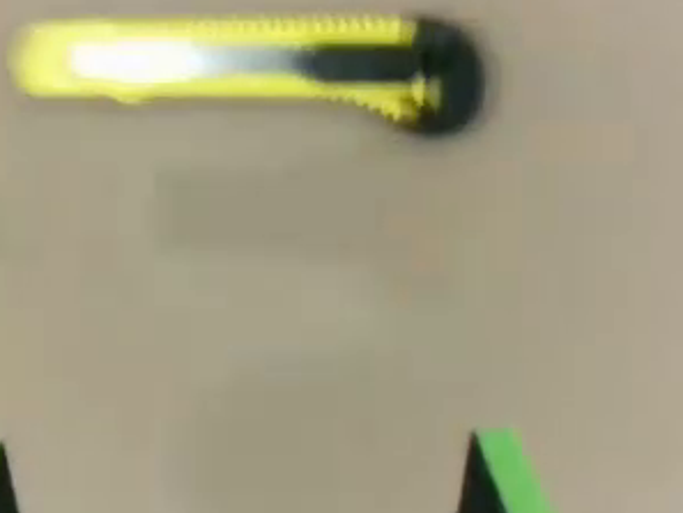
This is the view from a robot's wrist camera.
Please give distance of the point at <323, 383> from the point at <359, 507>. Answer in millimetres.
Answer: 59
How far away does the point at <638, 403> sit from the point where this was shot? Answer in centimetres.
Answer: 31.0
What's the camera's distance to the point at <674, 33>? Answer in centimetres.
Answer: 26.0
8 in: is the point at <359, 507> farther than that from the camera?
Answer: Yes.
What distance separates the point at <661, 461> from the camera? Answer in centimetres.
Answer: 32.2
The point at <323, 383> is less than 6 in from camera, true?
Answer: No.
